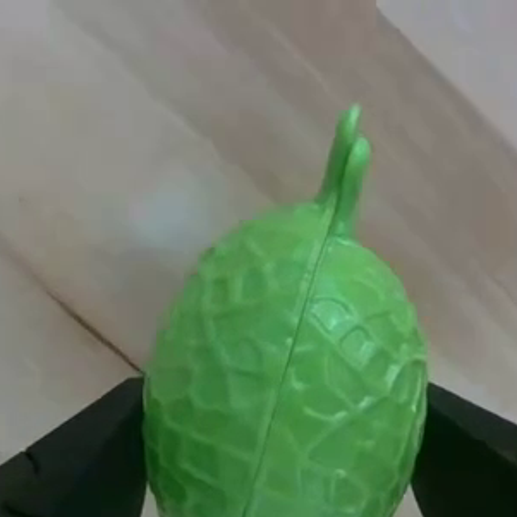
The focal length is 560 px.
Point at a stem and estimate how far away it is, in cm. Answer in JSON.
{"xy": [340, 164], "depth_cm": 9.2}
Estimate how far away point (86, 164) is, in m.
0.12
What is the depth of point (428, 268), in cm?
12.7
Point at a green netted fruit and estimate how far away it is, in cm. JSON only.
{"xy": [284, 413], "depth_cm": 7.9}
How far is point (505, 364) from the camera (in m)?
0.13
